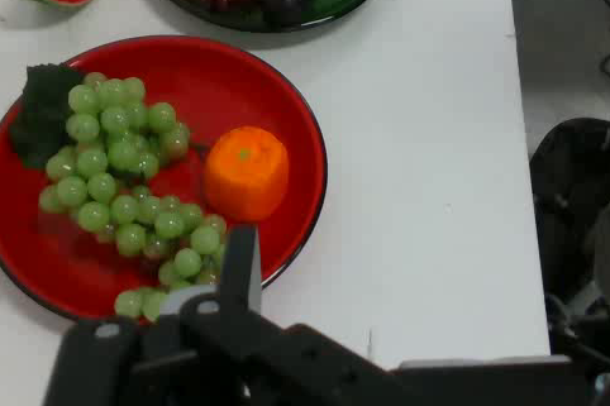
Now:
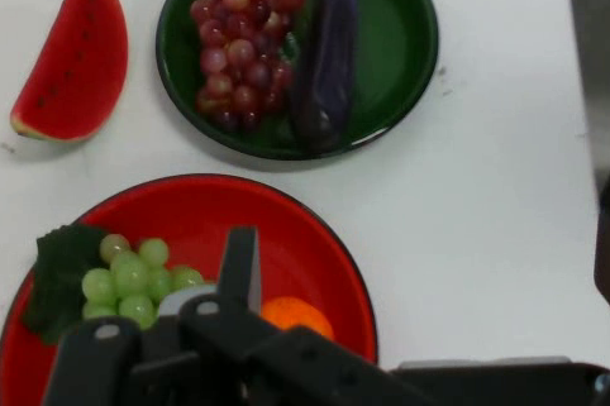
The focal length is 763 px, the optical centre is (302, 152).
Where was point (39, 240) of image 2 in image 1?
[29, 69]
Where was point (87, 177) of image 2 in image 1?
[72, 44]
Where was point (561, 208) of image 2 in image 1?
[490, 89]
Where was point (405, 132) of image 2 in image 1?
[359, 25]
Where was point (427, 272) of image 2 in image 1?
[373, 133]
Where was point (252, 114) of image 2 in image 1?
out of view
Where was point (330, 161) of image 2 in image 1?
[293, 44]
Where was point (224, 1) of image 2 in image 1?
out of view
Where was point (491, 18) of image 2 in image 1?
out of view
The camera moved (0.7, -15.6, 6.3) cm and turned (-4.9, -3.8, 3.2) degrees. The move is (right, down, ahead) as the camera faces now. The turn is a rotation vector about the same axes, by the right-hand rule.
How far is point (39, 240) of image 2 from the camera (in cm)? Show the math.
Match in image 1: (29, 69)
Lens distortion: small
Corrected for the turn = (29, 69) rotated by (4.9, 3.8, -3.2) degrees = (76, 19)
Parallax in y = 19 − 240 = -221 px
Pixels from centre = 19 − 152 = -133 px
Depth = (focal length × move down − pixels from centre × move ahead) ÷ parallax = (763 × (-15.6) − (-133) × 6.3) ÷ (-221) = (-11902.8 − (-837.9)) ÷ (-221) = -11064.9 ÷ (-221) = 50.1 cm
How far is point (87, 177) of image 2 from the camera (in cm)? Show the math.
Match in image 1: (72, 44)
Lens distortion: small
Corrected for the turn = (72, 44) rotated by (4.9, 3.8, -3.2) degrees = (116, -9)
Parallax in y = -9 − 177 = -186 px
Pixels from centre = -9 − 152 = -161 px
Depth = (focal length × move down − pixels from centre × move ahead) ÷ parallax = (763 × (-15.6) − (-161) × 6.3) ÷ (-186) = (-11902.8 − (-1014.3)) ÷ (-186) = -10888.5 ÷ (-186) = 58.5 cm
